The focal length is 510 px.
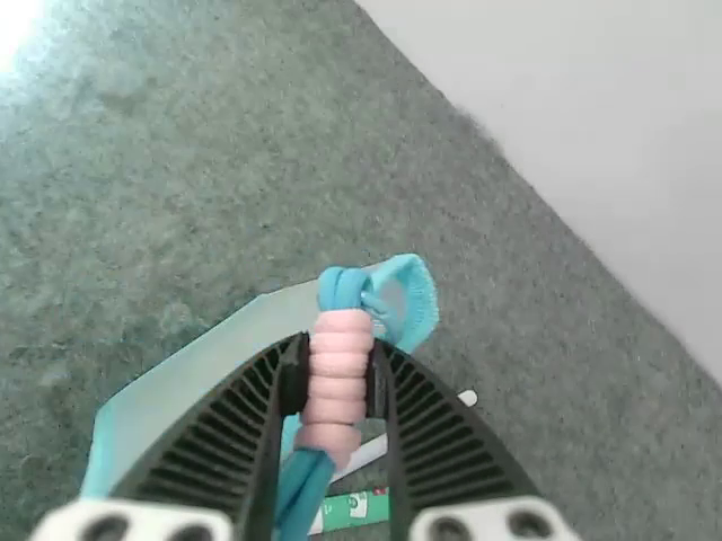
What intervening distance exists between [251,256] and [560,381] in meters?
0.266

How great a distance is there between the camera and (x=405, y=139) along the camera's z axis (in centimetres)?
46.8

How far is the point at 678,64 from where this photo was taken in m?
0.362

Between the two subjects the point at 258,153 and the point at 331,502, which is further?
the point at 258,153

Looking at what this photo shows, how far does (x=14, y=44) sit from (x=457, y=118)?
0.372 metres

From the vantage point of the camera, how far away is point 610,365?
439 millimetres

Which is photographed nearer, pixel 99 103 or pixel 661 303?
pixel 99 103

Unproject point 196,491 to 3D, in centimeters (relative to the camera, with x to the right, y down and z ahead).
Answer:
(-2.7, 3.5, 8.0)

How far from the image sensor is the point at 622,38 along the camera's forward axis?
0.377 metres

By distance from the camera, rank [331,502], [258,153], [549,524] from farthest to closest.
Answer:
[258,153] → [331,502] → [549,524]

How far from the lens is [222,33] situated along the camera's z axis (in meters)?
0.444

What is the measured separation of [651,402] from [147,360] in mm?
403

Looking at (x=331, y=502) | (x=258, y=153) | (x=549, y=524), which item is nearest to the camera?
(x=549, y=524)

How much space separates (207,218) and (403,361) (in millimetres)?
291

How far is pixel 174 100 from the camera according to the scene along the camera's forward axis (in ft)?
1.323

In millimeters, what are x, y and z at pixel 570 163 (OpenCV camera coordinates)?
(180, -97, 461)

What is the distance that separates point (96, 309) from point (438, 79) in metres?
0.363

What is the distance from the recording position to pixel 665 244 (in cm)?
44.7

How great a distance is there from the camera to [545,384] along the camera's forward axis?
0.410 meters

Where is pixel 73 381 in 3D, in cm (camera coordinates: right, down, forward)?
(-18.3, 6.8, 31.6)

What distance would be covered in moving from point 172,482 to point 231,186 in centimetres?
33.3

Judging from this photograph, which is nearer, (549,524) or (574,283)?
(549,524)

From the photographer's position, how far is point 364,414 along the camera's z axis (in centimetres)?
12.5
